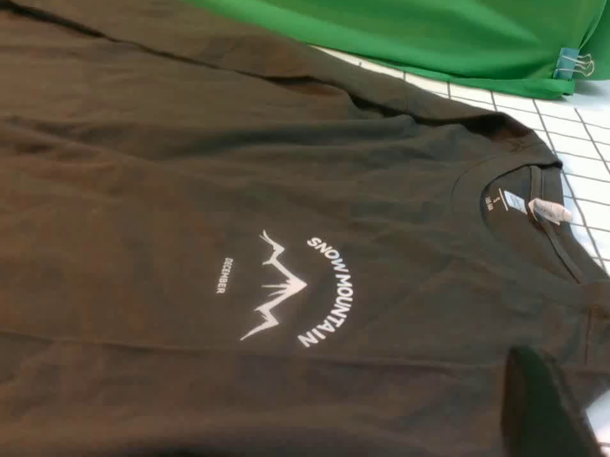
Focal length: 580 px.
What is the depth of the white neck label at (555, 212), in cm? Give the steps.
Physical span ≈ 3.4 cm
Edges: (529, 202), (571, 219)
Apparent span = √((571 − 529)² + (219 − 202)²) = 45 px
Distance = focal length × physical span / apparent span = 580 × 3.4 / 45 = 43.8 cm
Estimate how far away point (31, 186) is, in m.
0.352
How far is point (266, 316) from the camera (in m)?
0.308
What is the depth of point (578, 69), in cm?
65.3
